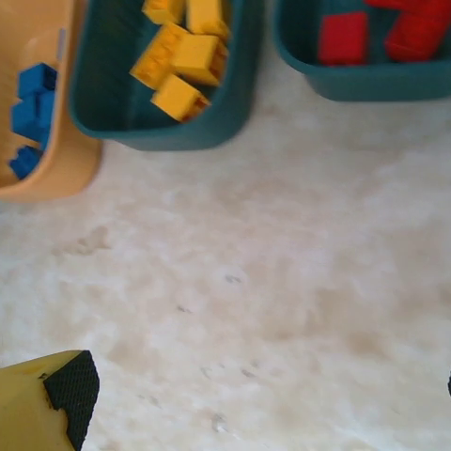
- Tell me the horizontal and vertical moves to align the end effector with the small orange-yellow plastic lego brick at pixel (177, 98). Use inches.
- 3.3 in to the left and 1.4 in up
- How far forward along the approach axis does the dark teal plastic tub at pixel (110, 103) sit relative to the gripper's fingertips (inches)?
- around 12.5 in
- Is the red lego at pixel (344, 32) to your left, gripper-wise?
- no
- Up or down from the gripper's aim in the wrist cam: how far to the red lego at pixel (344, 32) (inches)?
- 3.4 in up
